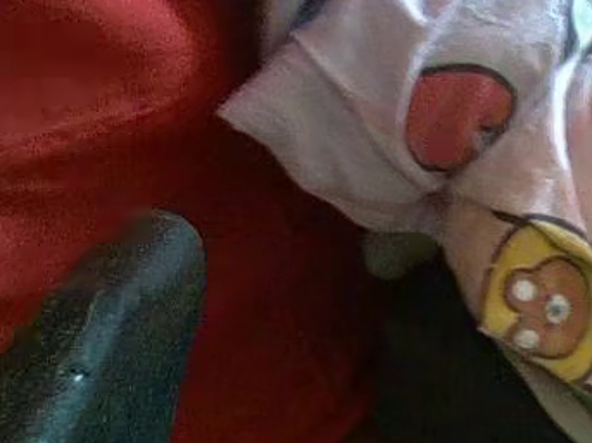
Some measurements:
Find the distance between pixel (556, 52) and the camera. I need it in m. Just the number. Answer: 0.319
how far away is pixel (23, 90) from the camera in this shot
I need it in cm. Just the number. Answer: 26.1
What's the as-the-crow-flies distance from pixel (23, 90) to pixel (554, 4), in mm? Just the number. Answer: 235
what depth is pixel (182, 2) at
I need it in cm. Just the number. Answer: 29.6
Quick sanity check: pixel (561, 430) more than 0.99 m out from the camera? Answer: No
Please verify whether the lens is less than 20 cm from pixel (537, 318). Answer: No
